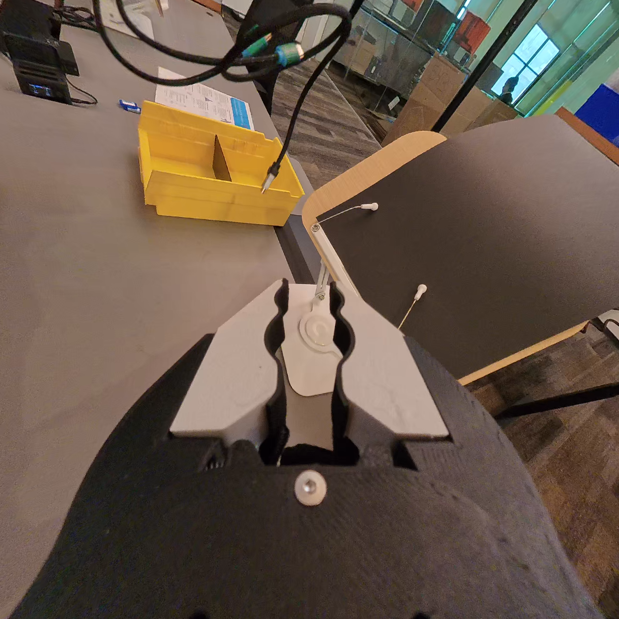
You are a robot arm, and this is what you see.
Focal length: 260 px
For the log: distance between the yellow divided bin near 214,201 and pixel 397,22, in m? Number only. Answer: 5.472
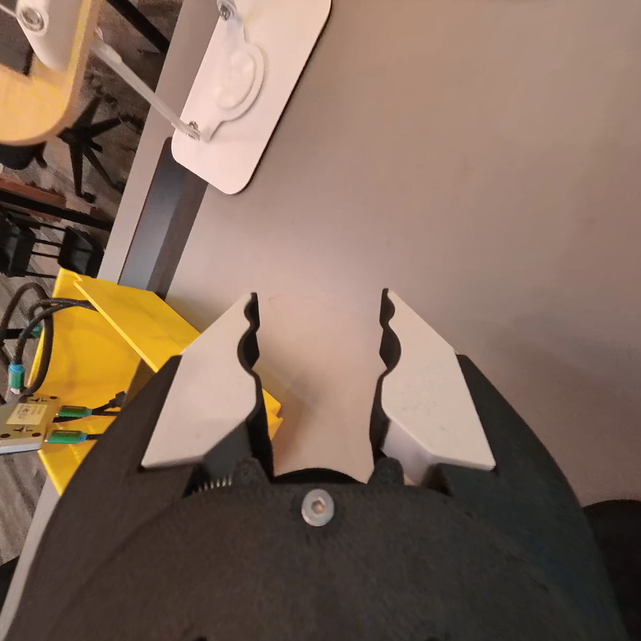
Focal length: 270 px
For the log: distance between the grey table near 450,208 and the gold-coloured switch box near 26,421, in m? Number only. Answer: 0.480
